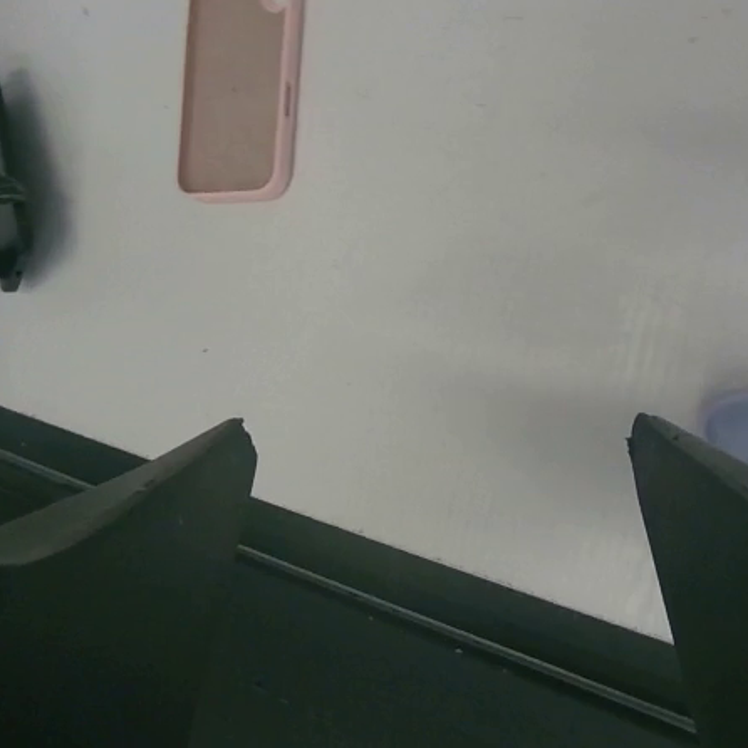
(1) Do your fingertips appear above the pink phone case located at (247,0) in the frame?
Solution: No.
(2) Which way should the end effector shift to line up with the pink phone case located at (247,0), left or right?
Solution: Left for the pink phone case located at (247,0).
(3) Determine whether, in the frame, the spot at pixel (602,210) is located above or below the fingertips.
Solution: In the frame, the spot at pixel (602,210) is above the fingertips.
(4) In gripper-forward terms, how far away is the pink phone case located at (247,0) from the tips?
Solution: Close to 31.2 cm.
